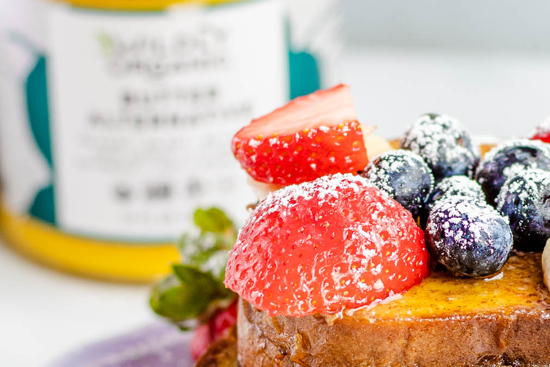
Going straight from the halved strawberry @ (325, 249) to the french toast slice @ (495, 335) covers 39 mm.
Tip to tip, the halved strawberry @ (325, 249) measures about 39 mm.
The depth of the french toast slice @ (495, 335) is 497 mm.
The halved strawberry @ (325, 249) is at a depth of 490 mm.
